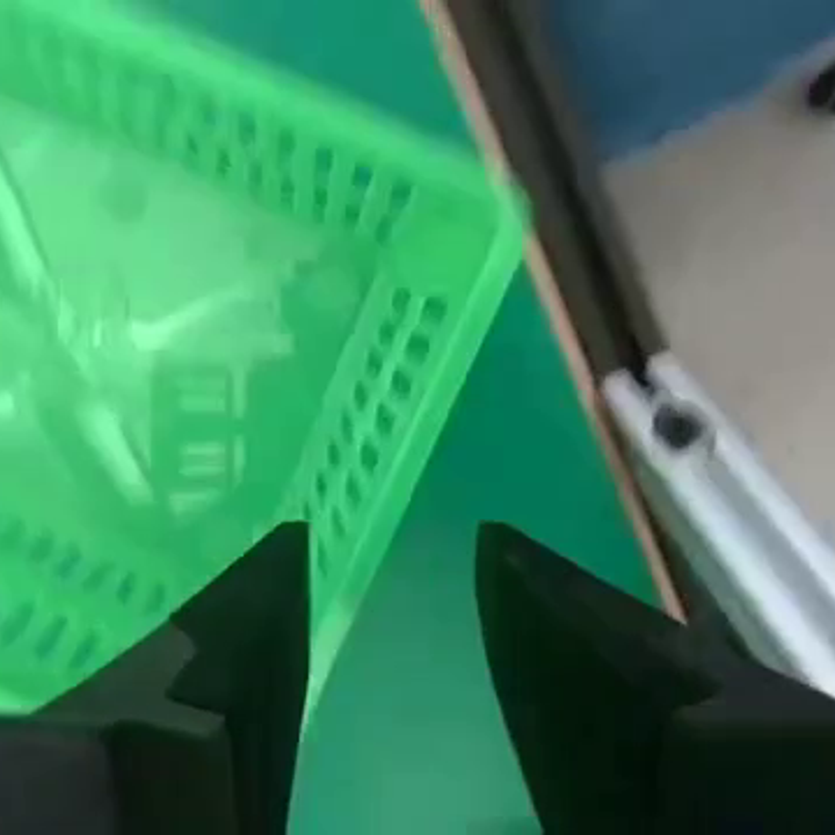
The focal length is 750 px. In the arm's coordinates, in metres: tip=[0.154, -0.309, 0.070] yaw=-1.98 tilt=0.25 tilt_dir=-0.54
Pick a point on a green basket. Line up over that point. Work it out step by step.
Green basket: pixel (42, 291)
Spot straight below the gripper: (356, 470)
Offset right in the image ≈ -0.076 m
Offset up in the image ≈ 0.045 m
Image right, in the arm's axes = (cos(yaw), sin(yaw)) = (cos(-1.98), sin(-1.98)) = (-0.398, -0.917)
Image up, in the arm's axes = (-sin(yaw), cos(yaw)) = (0.917, -0.398)
Move = offset right × image right + offset up × image up = -0.076 × (-0.398, -0.917) + 0.045 × (0.917, -0.398) = (0.072, 0.052) m
New position = tip + move = (0.154, -0.309) + (0.072, 0.052) = (0.226, -0.257) m
Length of the move = √(0.072² + 0.052²) = 0.089 m
Lined up already (within 0.02 m)? 0.089 ≥ 0.02, so no
